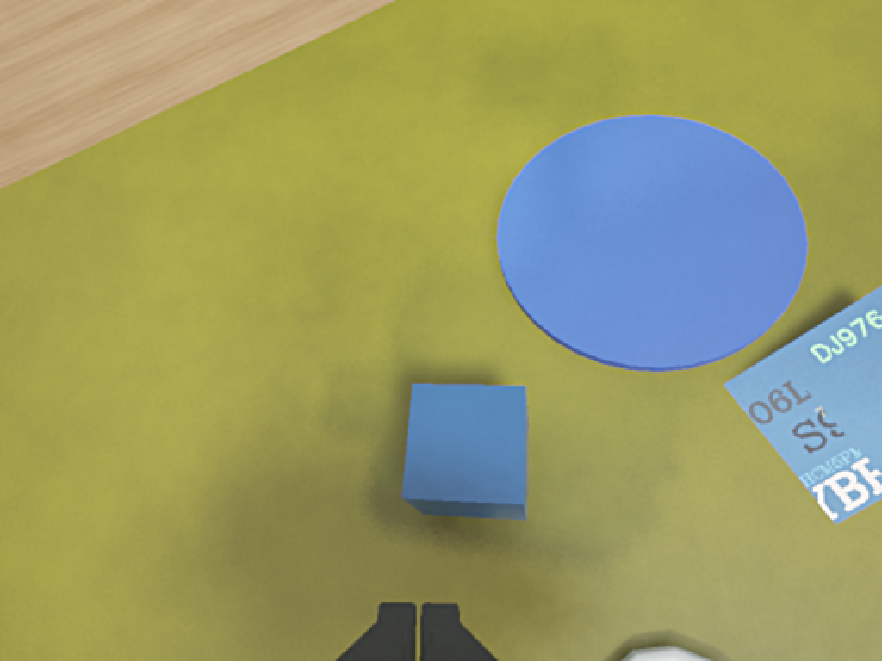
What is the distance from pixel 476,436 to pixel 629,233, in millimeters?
98 millimeters.

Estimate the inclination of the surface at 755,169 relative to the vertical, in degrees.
90 deg.

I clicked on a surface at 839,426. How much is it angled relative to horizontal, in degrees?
14 deg.

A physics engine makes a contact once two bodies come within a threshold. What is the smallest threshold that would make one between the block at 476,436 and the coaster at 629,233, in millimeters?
27 millimeters.

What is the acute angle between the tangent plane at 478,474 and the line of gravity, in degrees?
90 deg.

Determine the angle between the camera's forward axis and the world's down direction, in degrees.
26 deg.

